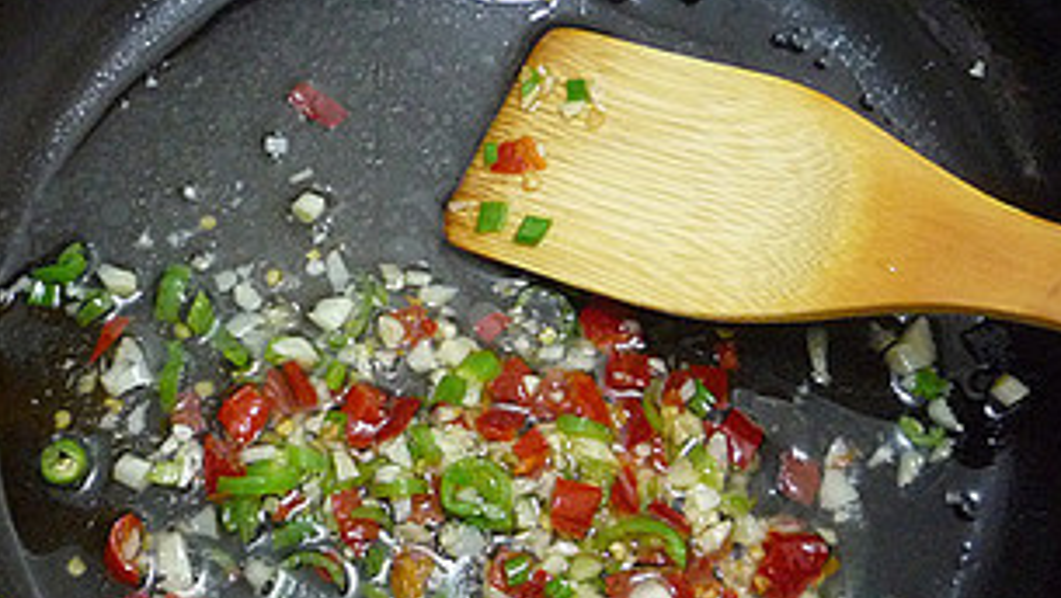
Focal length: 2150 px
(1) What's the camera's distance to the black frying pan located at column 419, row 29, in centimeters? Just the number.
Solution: 45.6
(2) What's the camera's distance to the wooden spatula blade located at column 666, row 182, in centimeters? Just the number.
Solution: 42.1
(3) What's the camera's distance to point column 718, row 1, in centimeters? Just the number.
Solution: 46.2
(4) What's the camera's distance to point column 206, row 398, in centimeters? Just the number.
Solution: 42.9
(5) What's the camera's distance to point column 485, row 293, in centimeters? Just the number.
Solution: 43.8
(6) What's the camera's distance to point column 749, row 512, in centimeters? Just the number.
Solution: 42.8
